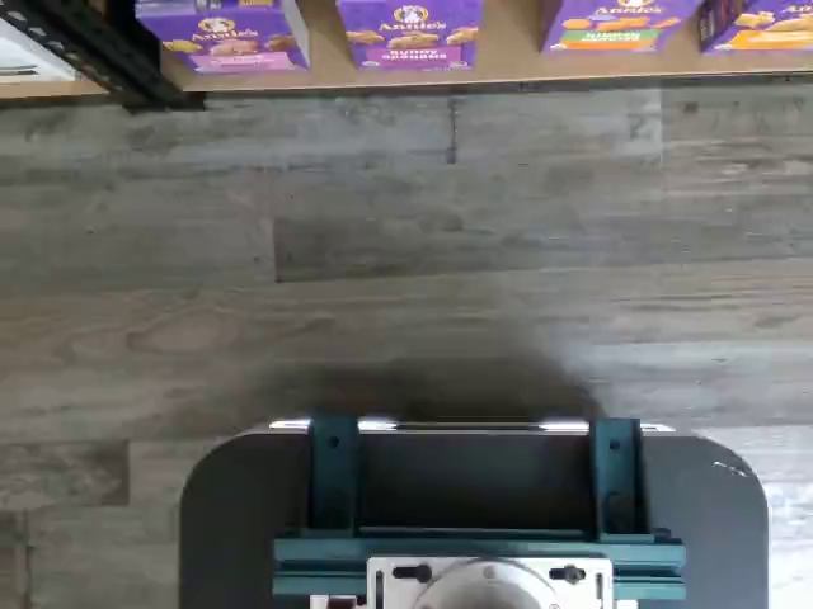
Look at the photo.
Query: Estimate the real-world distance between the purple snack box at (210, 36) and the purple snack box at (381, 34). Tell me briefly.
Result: approx 17.4 centimetres
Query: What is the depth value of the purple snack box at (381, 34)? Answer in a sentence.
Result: I'd estimate 80.1 centimetres.
